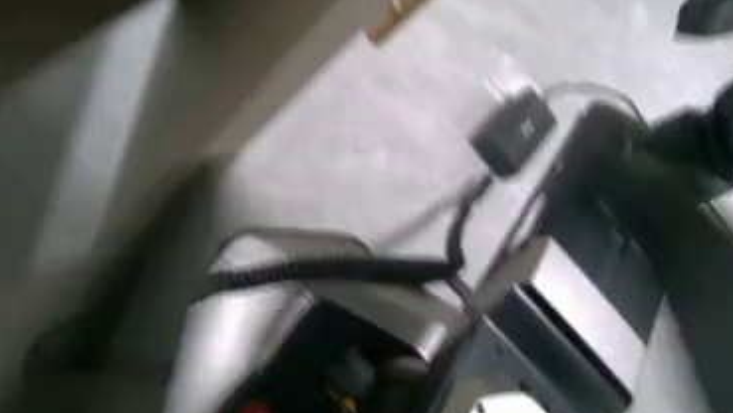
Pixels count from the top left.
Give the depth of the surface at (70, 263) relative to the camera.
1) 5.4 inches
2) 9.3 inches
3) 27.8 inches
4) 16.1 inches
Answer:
3) 27.8 inches
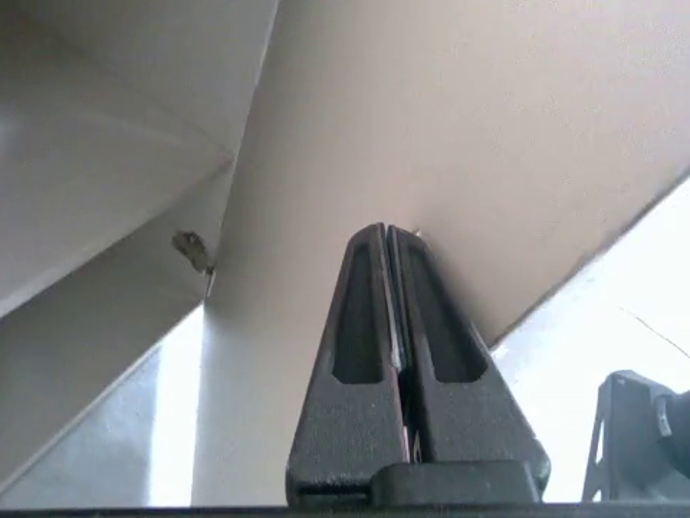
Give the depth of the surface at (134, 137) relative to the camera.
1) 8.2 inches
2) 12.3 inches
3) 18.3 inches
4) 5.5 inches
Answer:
3) 18.3 inches
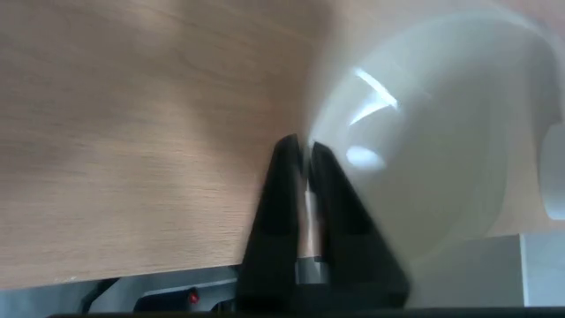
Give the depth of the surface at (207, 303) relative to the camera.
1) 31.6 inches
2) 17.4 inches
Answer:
1) 31.6 inches
